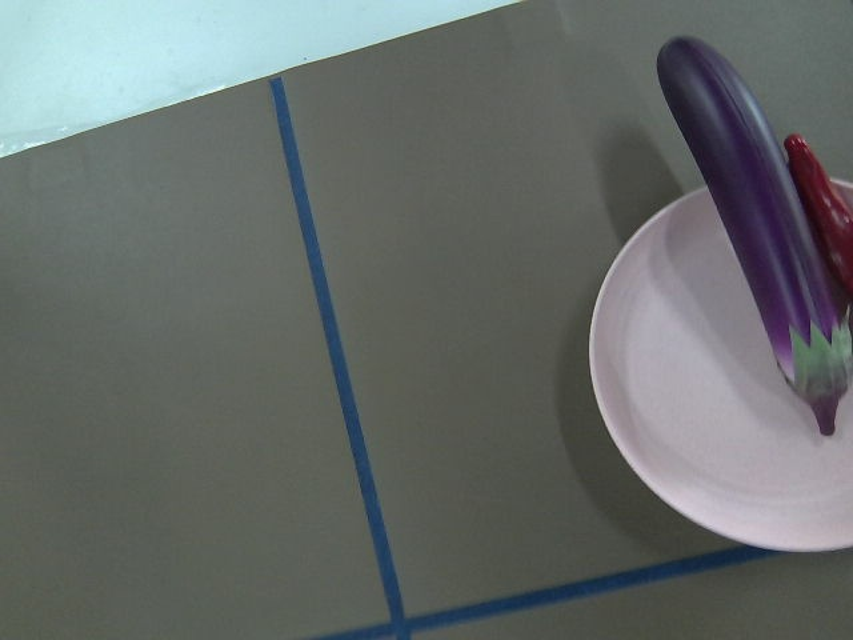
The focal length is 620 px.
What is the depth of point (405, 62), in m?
0.444
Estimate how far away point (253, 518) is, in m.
0.421
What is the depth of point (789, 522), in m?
0.361
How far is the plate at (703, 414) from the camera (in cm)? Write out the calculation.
Actual span ≈ 20.3 cm
Edge pixels: (617, 256), (827, 549)
Span in the image = √((827 − 617)² + (549 − 256)²) = 360 px
Depth = focal length × actual span ÷ span in the image = 620 × 20.3 ÷ 360 = 35.0 cm
